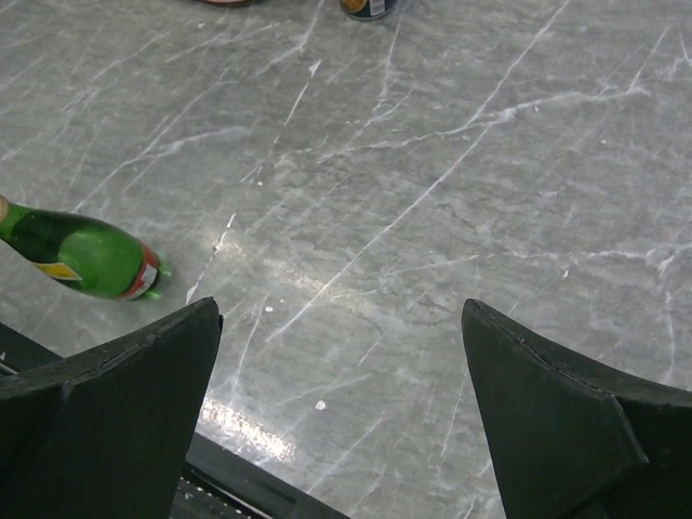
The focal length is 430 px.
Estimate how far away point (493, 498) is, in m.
0.36
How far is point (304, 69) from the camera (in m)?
0.51
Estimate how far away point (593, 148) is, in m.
0.44
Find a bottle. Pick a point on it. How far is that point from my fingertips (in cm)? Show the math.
Where the fingertips would meet: at (338, 310), depth ~ 14.9 cm
Bottle: at (84, 253), depth ~ 35.2 cm
Ahead = object depth - fingertip depth = 35.2 - 14.9 = 20.3 cm
Right of the fingertips ~ -22.0 cm
Down from the fingertips ~ -2.2 cm
Straight-line distance = sqrt(ahead**2 + right**2 + down**2) = sqrt(20.3**2 + (-22.0)**2 + (-2.2)**2) = 30.0 cm
